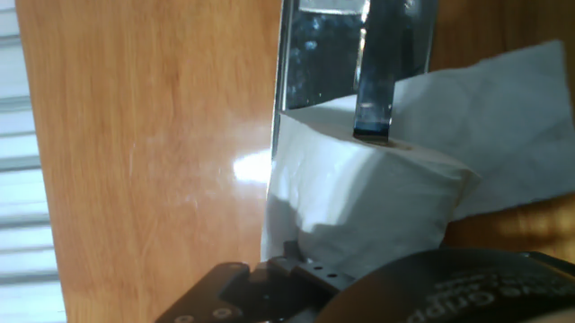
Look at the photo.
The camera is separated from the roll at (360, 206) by 7.4 in.
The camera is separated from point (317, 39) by 11.0 in.
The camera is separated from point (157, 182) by 11.8 in.
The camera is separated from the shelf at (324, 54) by 11.1 in.
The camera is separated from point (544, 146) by 10.7 in.
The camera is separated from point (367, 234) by 7.4 in.
